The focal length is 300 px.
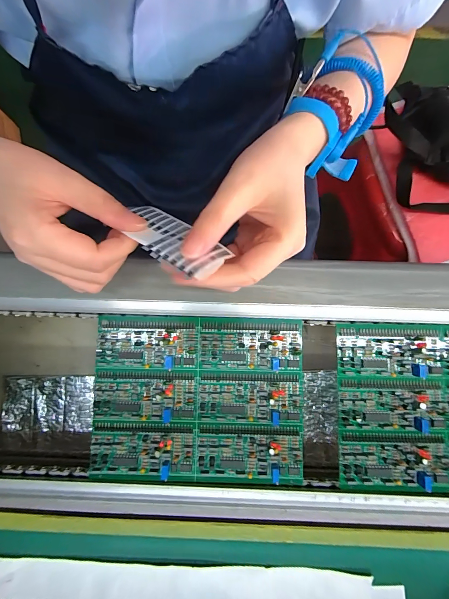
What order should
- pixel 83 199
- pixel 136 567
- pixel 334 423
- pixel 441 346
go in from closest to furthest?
1. pixel 83 199
2. pixel 136 567
3. pixel 441 346
4. pixel 334 423

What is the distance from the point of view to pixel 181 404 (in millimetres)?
237

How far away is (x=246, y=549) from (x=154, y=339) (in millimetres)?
170

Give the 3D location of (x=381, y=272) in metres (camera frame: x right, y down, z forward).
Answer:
(0.126, -0.022, 0.237)

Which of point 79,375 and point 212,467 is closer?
point 212,467

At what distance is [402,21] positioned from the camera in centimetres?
24.0

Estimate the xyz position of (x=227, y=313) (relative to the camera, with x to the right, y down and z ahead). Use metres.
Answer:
(0.002, 0.011, 0.239)

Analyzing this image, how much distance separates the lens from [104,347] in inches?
9.43

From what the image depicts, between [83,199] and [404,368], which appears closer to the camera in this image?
[83,199]

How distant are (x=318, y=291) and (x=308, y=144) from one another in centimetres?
10.5

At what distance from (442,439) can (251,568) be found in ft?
0.571

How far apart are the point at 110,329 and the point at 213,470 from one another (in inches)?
5.43

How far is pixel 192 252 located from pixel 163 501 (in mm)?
193

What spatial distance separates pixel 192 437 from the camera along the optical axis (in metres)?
0.234

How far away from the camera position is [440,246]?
51.7 cm

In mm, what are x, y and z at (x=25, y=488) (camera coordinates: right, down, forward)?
(-154, 146, 229)

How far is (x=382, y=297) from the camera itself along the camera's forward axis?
231mm

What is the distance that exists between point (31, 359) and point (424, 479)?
398 millimetres

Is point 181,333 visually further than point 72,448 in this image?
No

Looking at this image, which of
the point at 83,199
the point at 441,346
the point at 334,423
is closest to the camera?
the point at 83,199

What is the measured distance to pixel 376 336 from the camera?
24.0 cm

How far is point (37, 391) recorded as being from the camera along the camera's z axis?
0.333 m

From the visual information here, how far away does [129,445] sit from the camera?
0.768 ft
